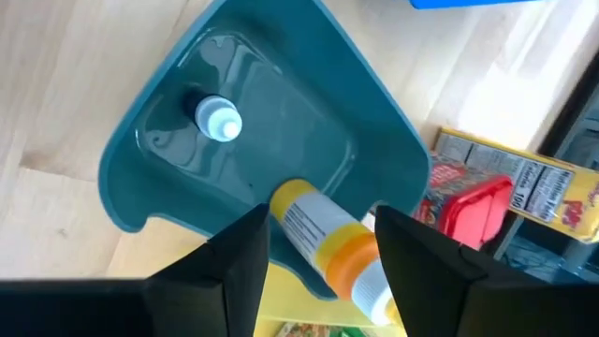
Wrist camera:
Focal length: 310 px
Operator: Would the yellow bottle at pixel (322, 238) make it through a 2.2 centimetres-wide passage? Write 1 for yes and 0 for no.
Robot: 0
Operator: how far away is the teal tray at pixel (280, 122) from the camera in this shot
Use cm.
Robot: 18.1 centimetres
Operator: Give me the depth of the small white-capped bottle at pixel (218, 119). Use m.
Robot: 0.117 metres
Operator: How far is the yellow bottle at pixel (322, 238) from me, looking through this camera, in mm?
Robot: 155 millimetres
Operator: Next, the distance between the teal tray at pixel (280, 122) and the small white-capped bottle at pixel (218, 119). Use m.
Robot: 0.067 metres
